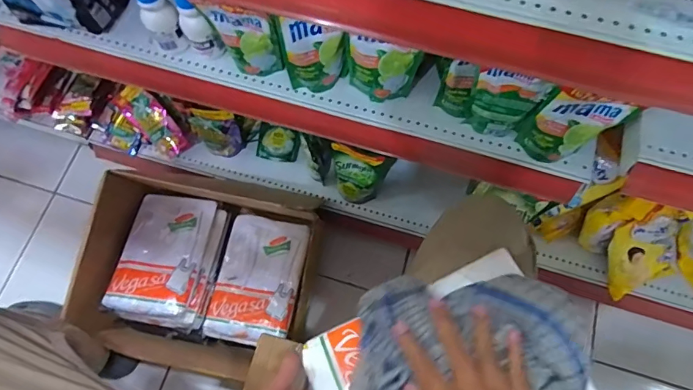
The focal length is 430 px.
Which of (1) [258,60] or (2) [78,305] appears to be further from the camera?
(2) [78,305]

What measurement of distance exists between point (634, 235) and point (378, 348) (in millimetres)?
582

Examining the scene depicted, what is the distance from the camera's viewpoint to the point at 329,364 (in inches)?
14.98

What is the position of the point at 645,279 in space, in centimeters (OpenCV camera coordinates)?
(54.5, 15.4, 79.2)

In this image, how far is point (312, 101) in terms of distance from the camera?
61.3cm

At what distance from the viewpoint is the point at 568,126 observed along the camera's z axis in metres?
0.513

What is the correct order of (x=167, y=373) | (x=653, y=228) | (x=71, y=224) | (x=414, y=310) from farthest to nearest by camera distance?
1. (x=71, y=224)
2. (x=167, y=373)
3. (x=653, y=228)
4. (x=414, y=310)

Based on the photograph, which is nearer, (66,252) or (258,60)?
(258,60)

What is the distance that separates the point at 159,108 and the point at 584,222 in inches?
32.15

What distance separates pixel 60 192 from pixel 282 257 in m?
0.587

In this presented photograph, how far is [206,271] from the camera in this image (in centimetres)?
81.7

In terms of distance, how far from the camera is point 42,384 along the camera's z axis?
390mm

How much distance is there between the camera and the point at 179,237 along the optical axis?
2.705 feet

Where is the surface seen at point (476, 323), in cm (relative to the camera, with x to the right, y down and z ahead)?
(11.3, 11.1, 37.6)

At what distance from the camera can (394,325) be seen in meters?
0.383

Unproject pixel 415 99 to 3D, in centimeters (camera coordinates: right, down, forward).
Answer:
(9.5, -13.0, 59.2)

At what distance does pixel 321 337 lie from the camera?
1.307 feet

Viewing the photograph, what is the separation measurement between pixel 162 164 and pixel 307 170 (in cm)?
30.6

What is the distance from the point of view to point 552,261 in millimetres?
839

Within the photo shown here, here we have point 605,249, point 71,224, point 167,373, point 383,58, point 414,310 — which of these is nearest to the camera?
point 414,310

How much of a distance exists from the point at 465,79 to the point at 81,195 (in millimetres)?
948

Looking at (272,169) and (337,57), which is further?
(272,169)

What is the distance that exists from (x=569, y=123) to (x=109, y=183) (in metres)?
0.720
